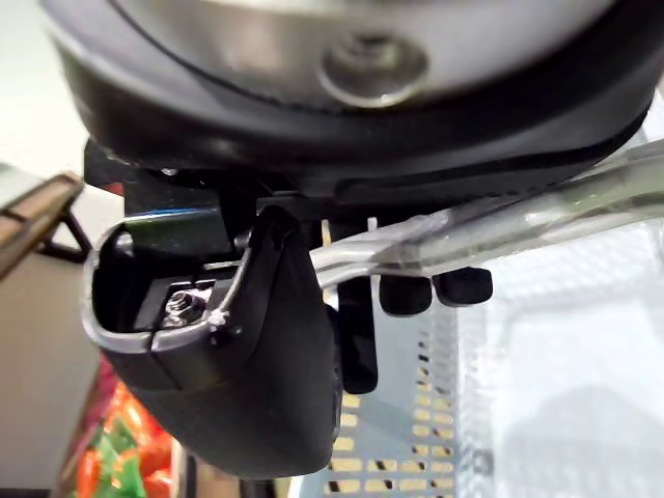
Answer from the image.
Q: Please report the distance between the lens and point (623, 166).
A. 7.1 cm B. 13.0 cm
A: A
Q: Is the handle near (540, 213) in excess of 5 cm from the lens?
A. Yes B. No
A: A
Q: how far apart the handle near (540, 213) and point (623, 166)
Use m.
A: 0.020 m
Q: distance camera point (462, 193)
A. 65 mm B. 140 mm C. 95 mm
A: A
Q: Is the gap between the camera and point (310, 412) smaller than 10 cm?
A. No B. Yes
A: B
